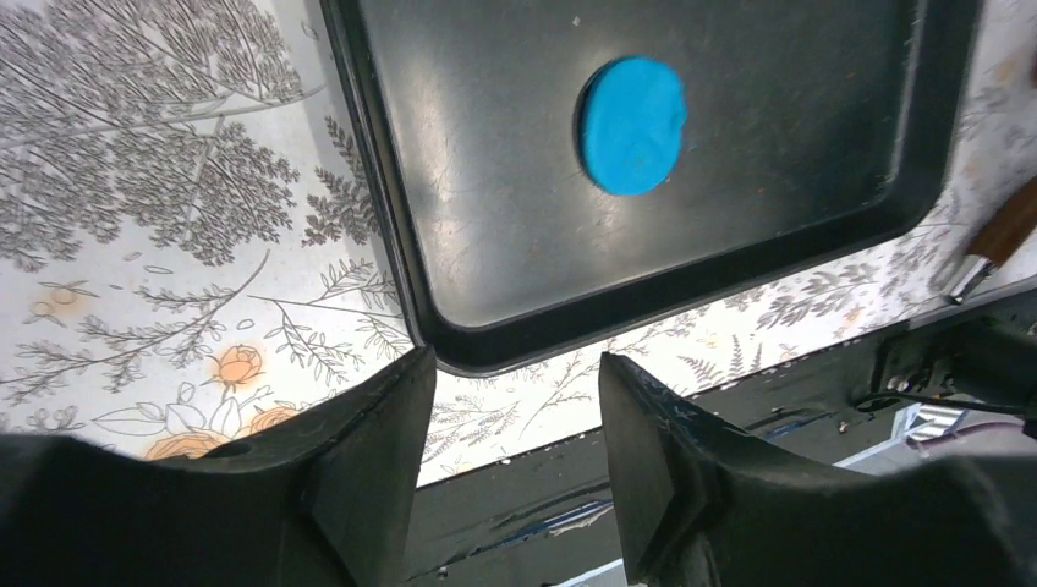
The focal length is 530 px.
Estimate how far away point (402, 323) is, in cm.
25.5
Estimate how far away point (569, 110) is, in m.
0.246
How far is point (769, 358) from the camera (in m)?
0.365
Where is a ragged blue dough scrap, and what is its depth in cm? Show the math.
Location: (635, 113)
Opposite edges: (621, 193), (644, 58)
Size in the image = √((644 - 621)² + (193 - 58)²) = 137 px
Actual size ≈ 6.3 cm
Depth = focal length · actual size / size in the image = 530 · 6.3 / 137 = 24.4 cm
